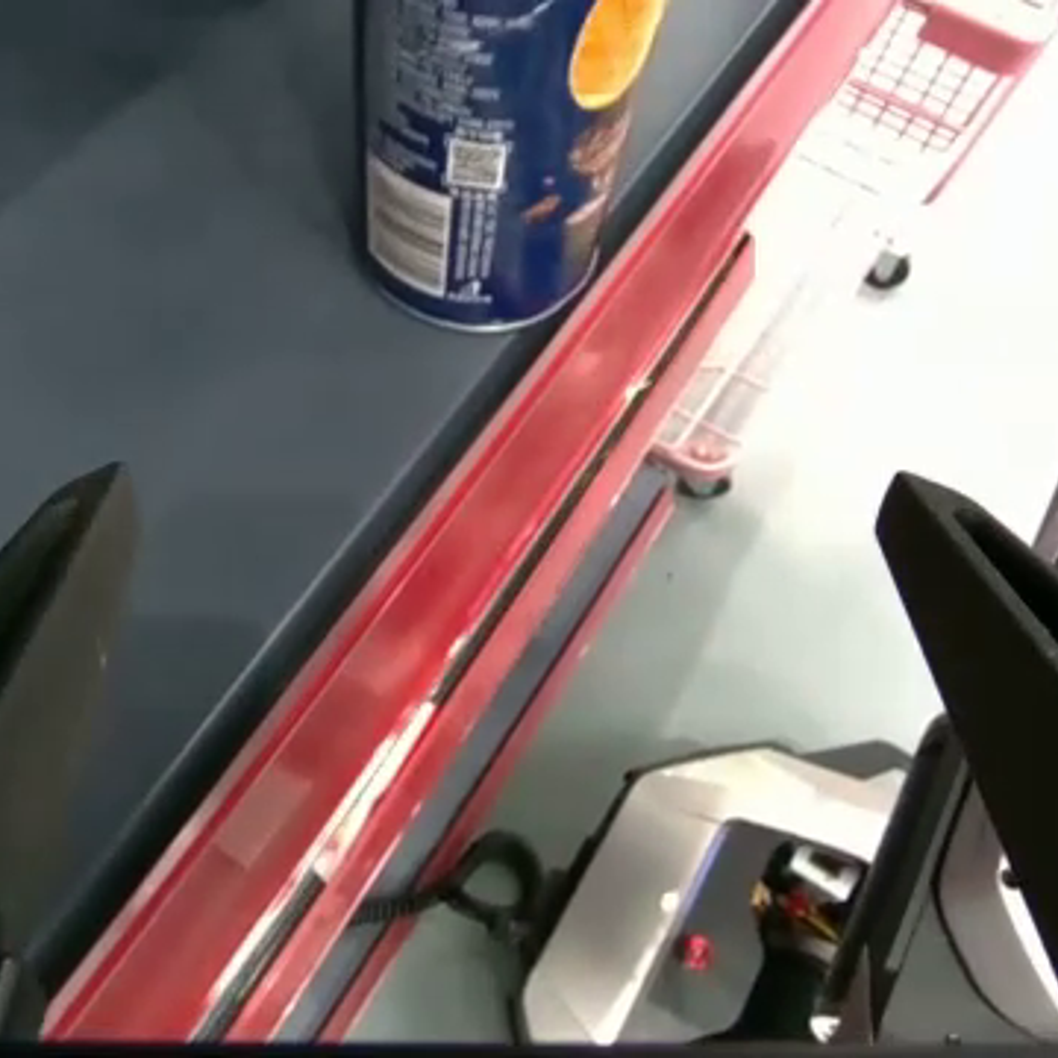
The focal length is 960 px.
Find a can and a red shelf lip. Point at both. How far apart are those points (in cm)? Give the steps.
Can: at (498, 77), depth ≈ 19.2 cm
Red shelf lip: at (160, 968), depth ≈ 19.7 cm
Gap across the image ≈ 19.4 cm
Depth gap = 19.7 − 19.2 = 0.5 cm
Total distance = √(gap across the image² + depth gap²) = √(19.4² + 0.5²) = 19.4 cm
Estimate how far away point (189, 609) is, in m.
0.218
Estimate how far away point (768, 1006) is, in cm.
89.2
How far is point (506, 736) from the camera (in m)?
1.090
